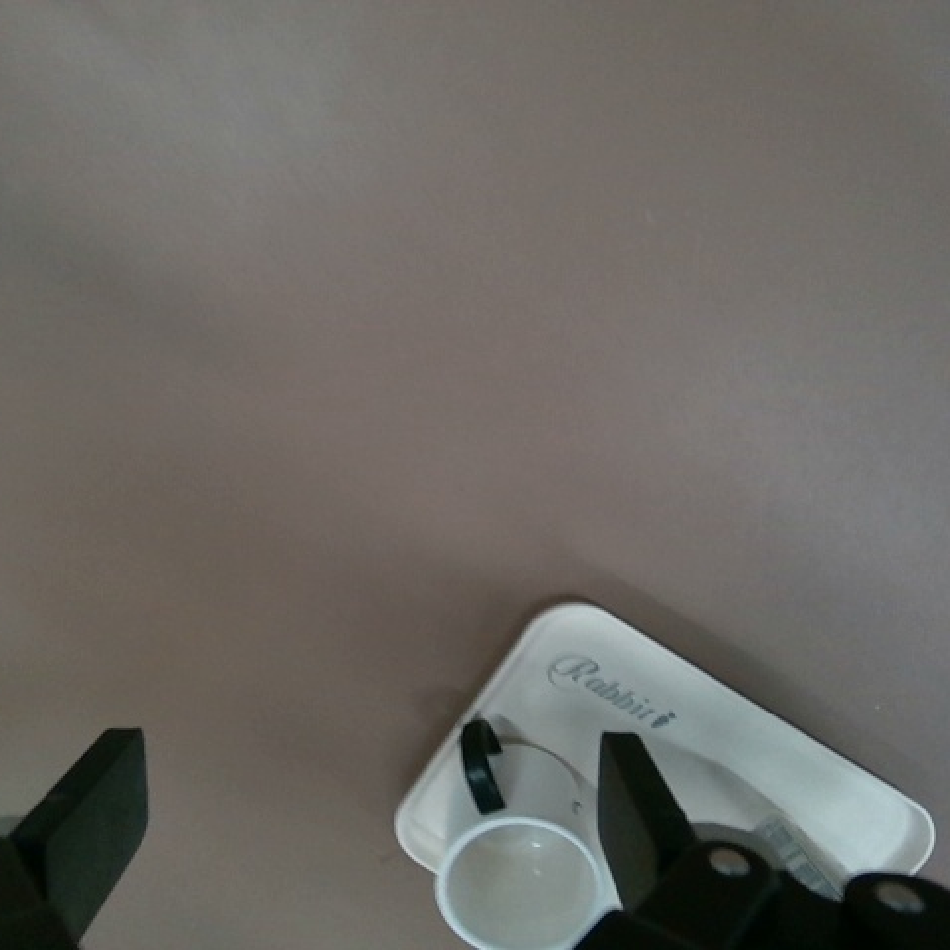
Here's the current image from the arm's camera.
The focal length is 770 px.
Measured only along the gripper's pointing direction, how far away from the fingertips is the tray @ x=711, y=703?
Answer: roughly 31.7 centimetres
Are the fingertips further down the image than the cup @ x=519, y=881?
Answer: no
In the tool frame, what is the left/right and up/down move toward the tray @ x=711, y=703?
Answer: right: 19.6 centimetres, down: 10.7 centimetres
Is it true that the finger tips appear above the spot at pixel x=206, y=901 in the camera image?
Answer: yes
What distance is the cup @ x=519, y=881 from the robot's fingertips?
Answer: roughly 37.6 centimetres
